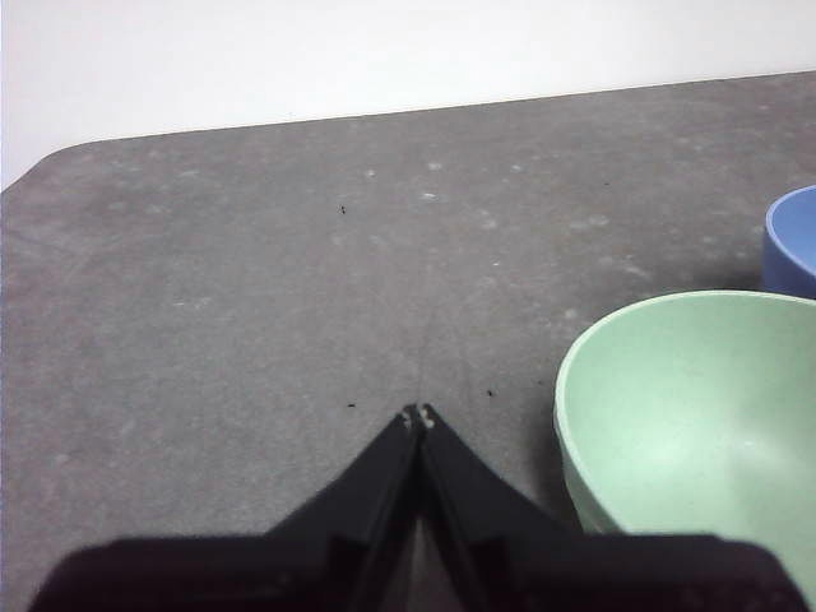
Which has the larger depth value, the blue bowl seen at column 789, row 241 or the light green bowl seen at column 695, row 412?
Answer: The blue bowl.
